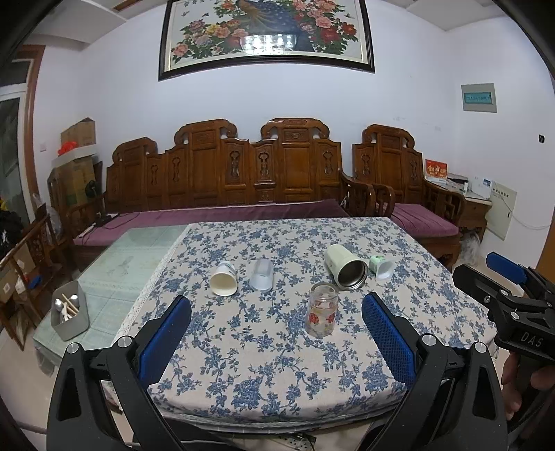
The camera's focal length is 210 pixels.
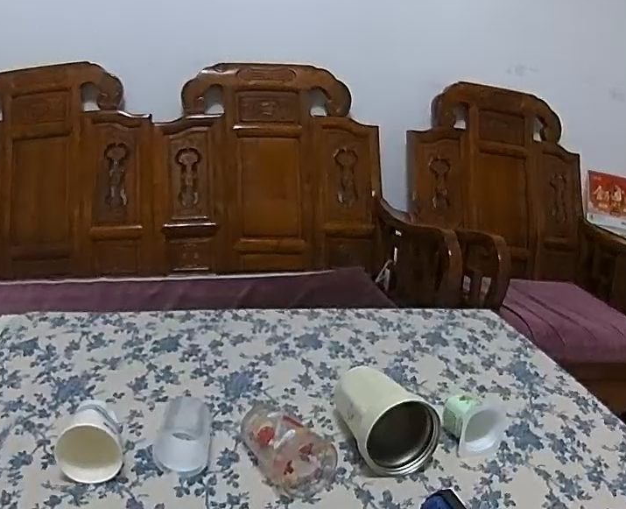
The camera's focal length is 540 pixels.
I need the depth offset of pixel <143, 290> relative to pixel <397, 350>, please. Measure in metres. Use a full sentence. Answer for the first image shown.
From the viewpoint, pixel <143, 290> is farther than pixel <397, 350> by approximately 0.46m.

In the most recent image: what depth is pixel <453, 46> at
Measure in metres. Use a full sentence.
In camera coordinates, pixel <453, 46> has a depth of 1.75m.

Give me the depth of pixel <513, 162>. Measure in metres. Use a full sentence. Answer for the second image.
Judging by eye, pixel <513, 162> is 1.80m from the camera.

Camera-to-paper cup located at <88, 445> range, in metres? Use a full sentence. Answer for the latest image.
The paper cup located at <88, 445> lies at roughly 0.48m from the camera.

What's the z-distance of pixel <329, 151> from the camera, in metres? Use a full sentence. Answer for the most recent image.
From the lens, pixel <329, 151> is about 1.69m away.

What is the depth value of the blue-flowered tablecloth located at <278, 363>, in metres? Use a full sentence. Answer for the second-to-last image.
The distance between the lens and the blue-flowered tablecloth located at <278, 363> is 0.35m.

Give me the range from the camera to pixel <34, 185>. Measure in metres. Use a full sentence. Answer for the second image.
The distance from the camera to pixel <34, 185> comes out to 1.52m.

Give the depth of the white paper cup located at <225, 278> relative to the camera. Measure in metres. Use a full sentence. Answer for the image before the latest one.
The distance between the lens and the white paper cup located at <225, 278> is 0.51m.

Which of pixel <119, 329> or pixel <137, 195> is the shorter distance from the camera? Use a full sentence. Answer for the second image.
Of pixel <119, 329> and pixel <137, 195>, the one in front from the camera's view is pixel <119, 329>.

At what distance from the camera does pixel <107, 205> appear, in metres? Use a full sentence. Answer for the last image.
Relative to the camera, pixel <107, 205> sits at a depth of 1.57m.

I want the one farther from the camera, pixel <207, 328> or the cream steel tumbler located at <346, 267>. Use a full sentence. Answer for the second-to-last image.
Between pixel <207, 328> and the cream steel tumbler located at <346, 267>, the more distant from the lens is the cream steel tumbler located at <346, 267>.

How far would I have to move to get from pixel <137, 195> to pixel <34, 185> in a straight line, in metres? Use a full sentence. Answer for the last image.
The direct distance between pixel <137, 195> and pixel <34, 185> works out to 0.34m.

